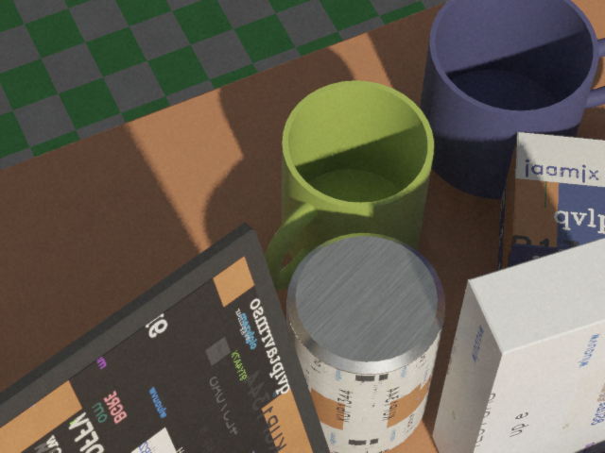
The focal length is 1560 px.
[request] What depth would a depth sensor at the camera report for the mug seen at x=351, y=164 in cm? Digits only.
[reply] 88.0
[request] What is the depth value of the can seen at x=366, y=338 in cm? Digits only.
[reply] 71.4
[request] Give me the range from the camera to the surface at x=436, y=293. (in cm) Digits only.
[reply] 72.6
[request] How far away from the viewer does the surface at x=574, y=214 sit in cm? Digits only.
[reply] 79.4
[request] Which is nearest the camera out of the surface at x=380, y=411 and the surface at x=304, y=66?
[reply] surface at x=380, y=411
